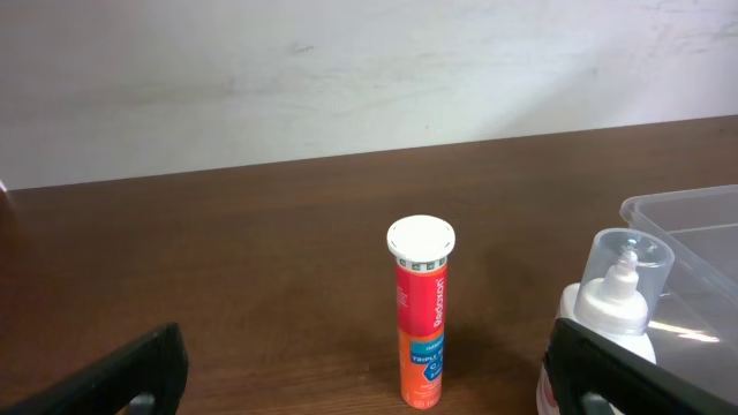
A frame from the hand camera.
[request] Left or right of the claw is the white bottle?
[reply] Right
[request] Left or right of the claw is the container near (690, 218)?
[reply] Right
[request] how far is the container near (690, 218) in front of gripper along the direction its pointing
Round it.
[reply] About 7 inches
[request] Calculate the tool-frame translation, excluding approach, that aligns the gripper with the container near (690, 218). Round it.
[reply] 9 inches right and 2 inches down
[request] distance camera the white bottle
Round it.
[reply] About 7 inches
